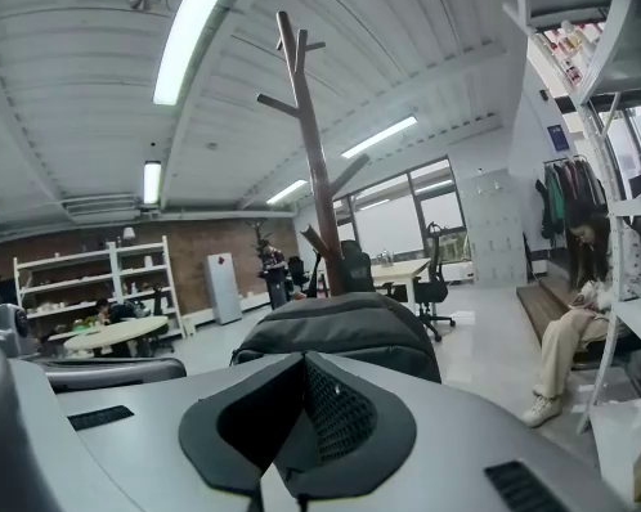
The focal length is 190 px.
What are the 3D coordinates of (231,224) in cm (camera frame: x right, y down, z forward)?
(-220.5, -79.5, 446.9)

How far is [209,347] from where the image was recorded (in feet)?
8.158

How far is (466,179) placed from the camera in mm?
2721

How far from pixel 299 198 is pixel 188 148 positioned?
356.4cm

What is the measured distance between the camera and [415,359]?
0.175 meters

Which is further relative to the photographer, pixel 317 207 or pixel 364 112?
pixel 364 112

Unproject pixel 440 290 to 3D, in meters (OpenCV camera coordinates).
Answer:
(1.212, 0.335, 1.799)

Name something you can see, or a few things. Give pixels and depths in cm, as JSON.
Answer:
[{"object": "bag", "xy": [339, 329], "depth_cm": 22.2}]

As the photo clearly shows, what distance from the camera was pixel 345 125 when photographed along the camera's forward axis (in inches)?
97.74

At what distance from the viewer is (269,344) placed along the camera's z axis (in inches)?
9.31

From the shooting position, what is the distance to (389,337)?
0.195 metres

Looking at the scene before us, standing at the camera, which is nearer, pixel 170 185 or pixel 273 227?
pixel 170 185

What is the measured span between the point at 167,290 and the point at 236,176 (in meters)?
2.556

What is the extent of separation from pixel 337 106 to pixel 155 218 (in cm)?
388.6

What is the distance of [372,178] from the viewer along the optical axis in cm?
426.5

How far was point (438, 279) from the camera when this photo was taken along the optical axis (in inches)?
78.17

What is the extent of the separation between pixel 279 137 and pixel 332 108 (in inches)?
34.58

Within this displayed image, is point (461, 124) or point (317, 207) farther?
point (461, 124)
